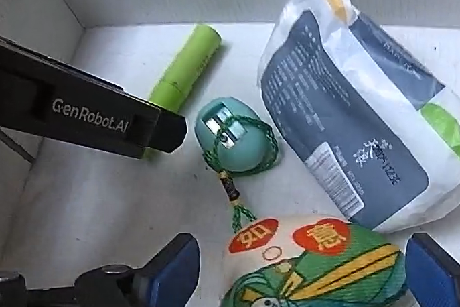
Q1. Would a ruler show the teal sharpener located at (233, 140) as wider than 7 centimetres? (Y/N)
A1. N

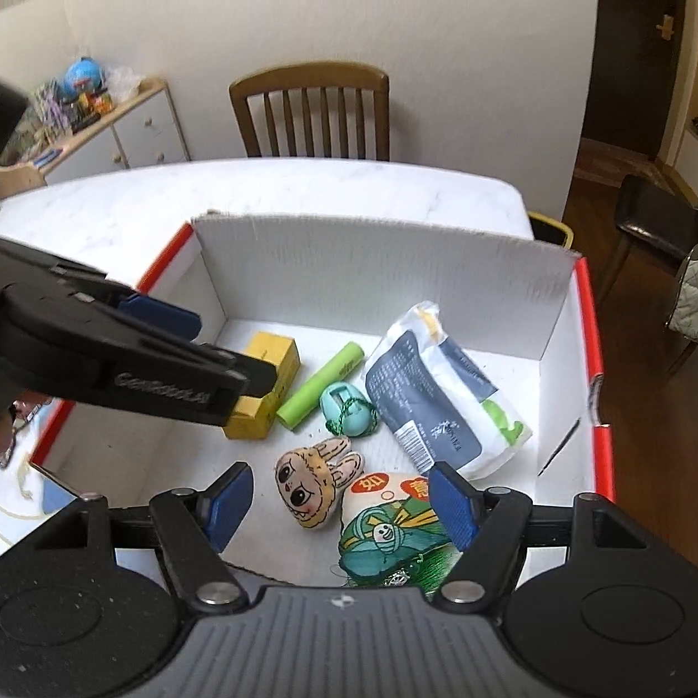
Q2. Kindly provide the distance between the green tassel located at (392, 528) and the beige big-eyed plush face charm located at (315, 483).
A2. 5.7 centimetres

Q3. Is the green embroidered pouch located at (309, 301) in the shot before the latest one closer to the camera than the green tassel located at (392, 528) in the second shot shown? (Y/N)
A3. Y

